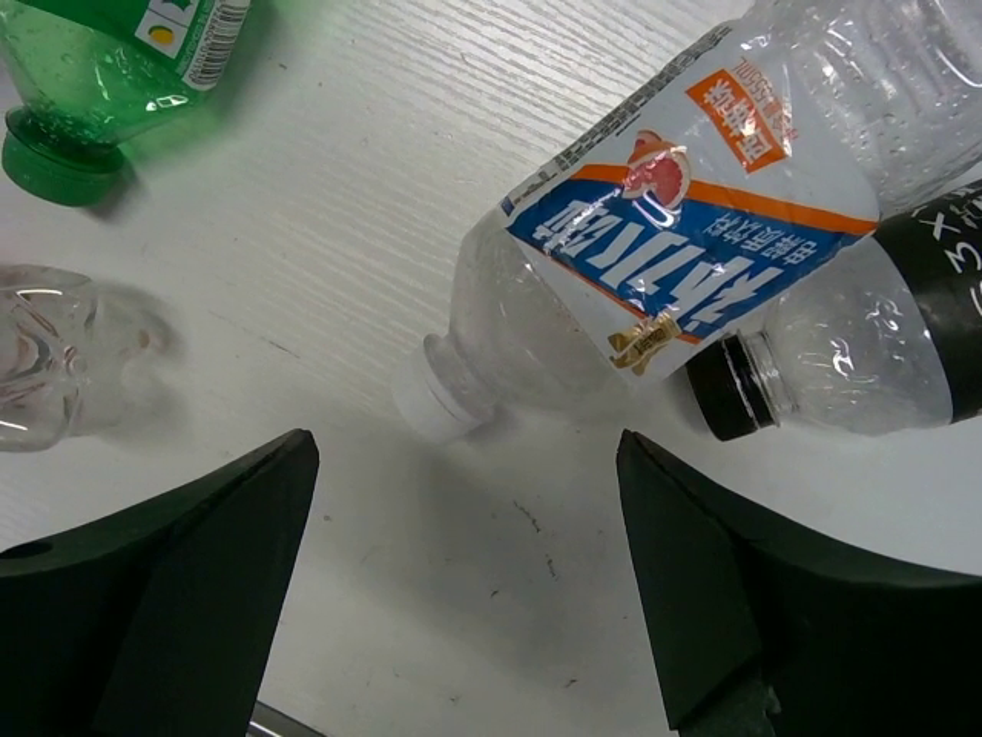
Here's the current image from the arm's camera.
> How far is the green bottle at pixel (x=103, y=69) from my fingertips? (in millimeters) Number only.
154
